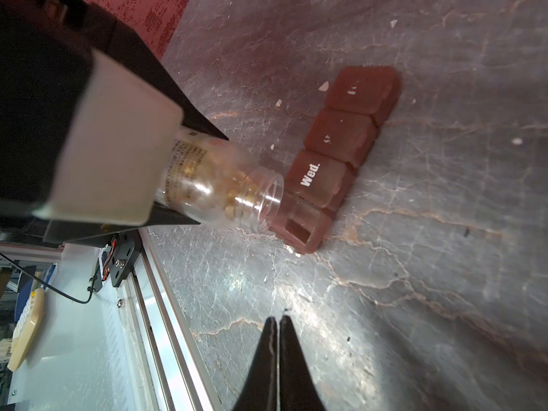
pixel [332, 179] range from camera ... 13.5 centimetres
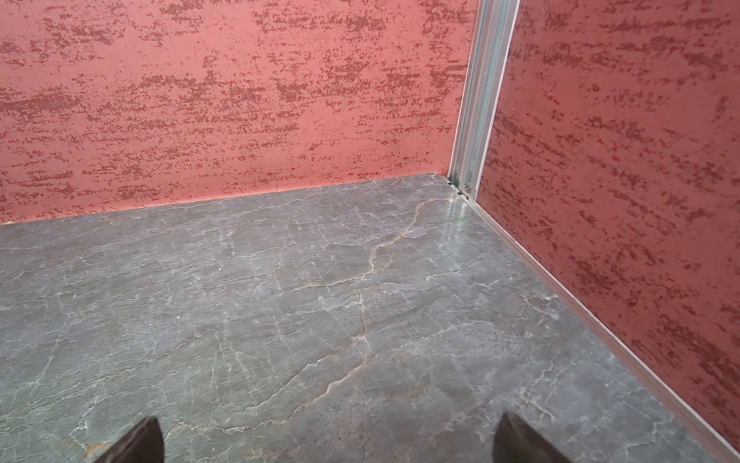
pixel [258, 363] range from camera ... 23.7 centimetres
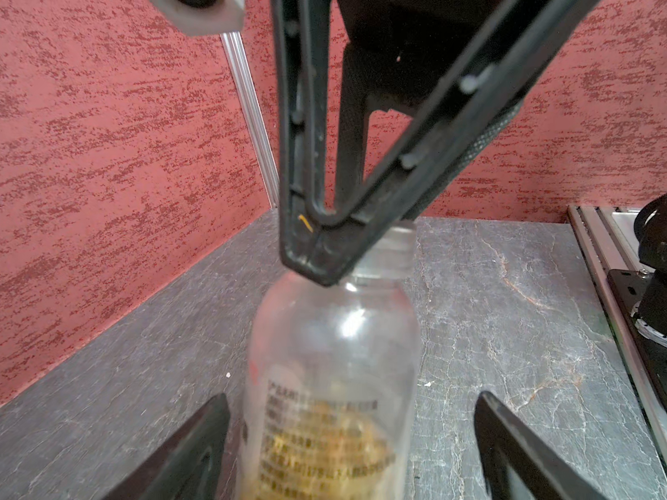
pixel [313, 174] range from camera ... 6.2 centimetres
